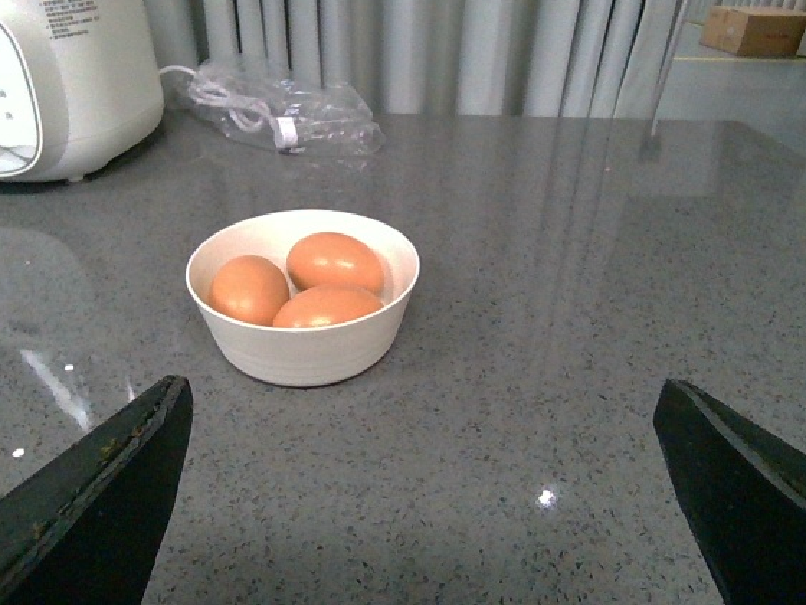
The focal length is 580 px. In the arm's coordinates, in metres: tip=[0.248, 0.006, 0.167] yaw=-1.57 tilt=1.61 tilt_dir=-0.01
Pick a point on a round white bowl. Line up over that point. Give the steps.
Round white bowl: pixel (302, 346)
Where the gripper would land: below the picture
Offset right in the picture ≈ -0.038 m
Offset up in the picture ≈ 0.132 m
Picture right, in the arm's axes = (cos(yaw), sin(yaw)) = (cos(-1.57), sin(-1.57)) = (0.001, -1.000)
Picture up, in the arm's axes = (-sin(yaw), cos(yaw)) = (1.000, 0.001)
Move = offset right × picture right + offset up × picture up = -0.038 × (0.001, -1.000) + 0.132 × (1.000, 0.001) = (0.132, 0.038) m
New position = tip + move = (0.248, 0.006) + (0.132, 0.038) = (0.380, 0.044) m
Distance to move = √(0.132² + 0.038²) = 0.137 m
Lined up before moving (within 0.02 m)? 0.137 ≥ 0.02, so no
